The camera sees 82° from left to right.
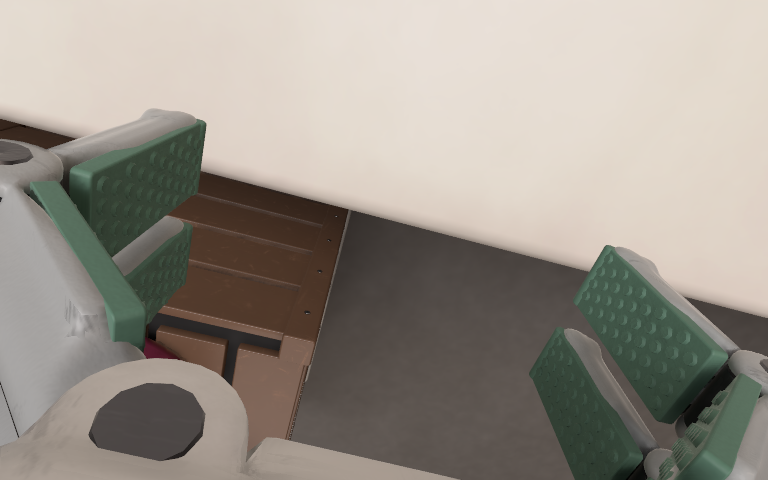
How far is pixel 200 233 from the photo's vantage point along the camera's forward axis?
0.493 m

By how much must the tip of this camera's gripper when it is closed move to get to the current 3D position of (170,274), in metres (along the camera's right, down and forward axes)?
(-0.058, 0.002, -0.012)

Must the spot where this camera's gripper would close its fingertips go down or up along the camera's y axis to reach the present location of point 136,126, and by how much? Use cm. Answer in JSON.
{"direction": "up", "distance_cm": 3.1}

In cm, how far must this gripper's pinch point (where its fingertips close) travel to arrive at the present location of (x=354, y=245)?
117.9

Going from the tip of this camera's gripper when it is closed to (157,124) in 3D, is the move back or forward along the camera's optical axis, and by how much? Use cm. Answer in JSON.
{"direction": "back", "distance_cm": 3.2}

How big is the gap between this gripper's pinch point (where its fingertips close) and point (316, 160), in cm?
20.9

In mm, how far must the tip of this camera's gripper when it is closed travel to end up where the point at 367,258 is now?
1196

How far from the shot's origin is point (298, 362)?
394 millimetres

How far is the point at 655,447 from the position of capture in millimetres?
102

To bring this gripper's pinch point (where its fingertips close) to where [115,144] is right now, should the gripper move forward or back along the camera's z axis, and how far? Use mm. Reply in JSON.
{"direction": "back", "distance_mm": 48}

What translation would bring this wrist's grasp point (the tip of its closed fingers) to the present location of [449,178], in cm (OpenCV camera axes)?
(4.7, -5.2, 19.6)

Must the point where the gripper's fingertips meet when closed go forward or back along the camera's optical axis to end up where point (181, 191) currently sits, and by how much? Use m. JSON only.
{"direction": "back", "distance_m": 0.020}

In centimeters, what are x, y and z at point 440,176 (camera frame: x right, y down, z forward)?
(4.2, -4.7, 32.4)

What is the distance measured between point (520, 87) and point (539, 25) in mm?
38

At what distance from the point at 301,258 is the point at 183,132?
40.9 cm

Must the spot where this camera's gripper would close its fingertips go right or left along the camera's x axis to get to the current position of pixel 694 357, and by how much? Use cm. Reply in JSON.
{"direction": "right", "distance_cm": 6.0}

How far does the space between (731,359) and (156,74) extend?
1.097 feet

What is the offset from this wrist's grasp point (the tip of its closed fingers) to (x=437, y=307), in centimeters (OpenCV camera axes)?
(16.8, 20.7, 126.6)

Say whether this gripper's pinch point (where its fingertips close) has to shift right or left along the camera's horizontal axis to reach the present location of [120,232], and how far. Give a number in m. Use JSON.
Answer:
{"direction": "left", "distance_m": 0.053}

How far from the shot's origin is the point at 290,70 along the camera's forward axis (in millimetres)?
294
